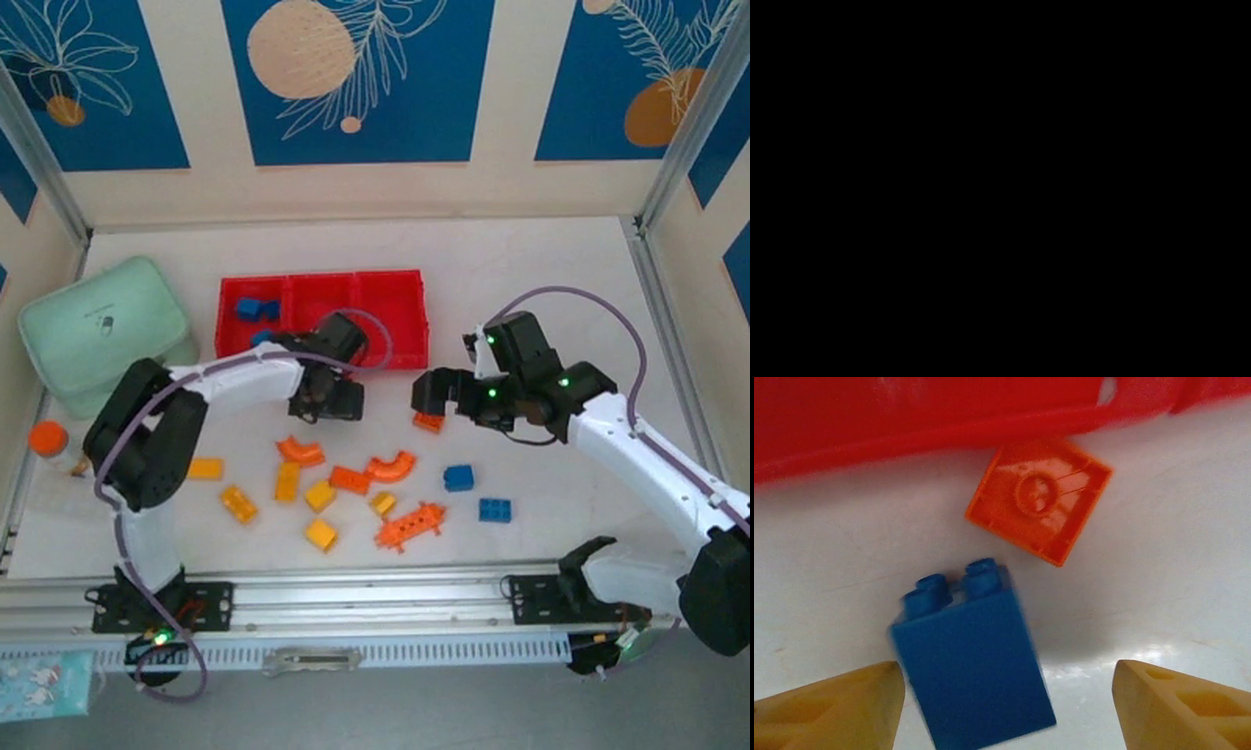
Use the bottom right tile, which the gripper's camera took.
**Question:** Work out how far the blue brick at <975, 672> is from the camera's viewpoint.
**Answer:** approximately 74 millimeters

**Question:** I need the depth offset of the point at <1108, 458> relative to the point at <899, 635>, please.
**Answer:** approximately 26 millimeters

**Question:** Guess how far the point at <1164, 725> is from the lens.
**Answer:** approximately 66 millimeters

